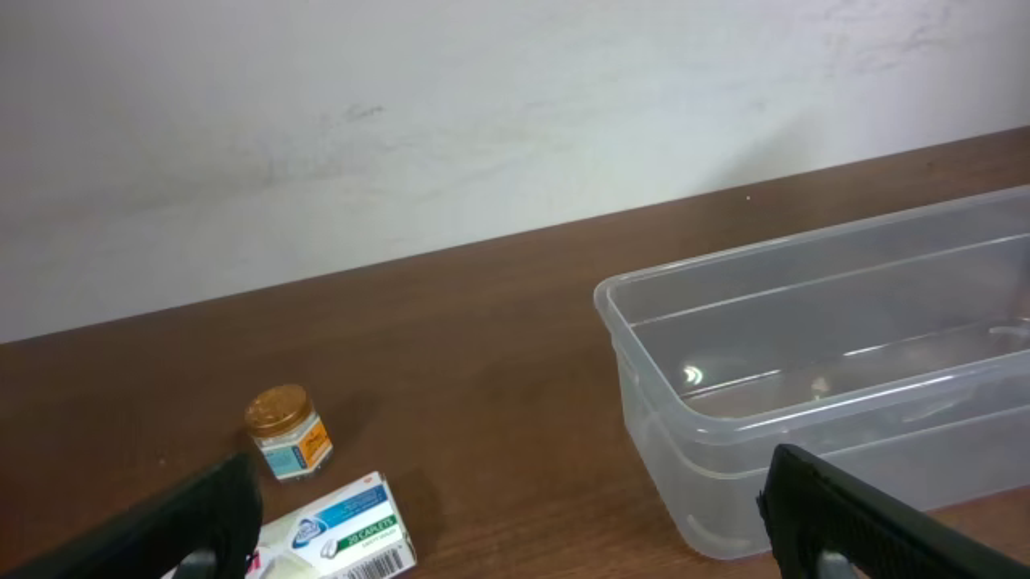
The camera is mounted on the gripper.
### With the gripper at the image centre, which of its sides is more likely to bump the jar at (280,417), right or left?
left

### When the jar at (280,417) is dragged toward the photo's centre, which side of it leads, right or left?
right

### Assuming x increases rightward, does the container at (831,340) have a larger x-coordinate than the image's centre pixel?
yes

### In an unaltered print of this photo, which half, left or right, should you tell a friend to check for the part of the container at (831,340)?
right

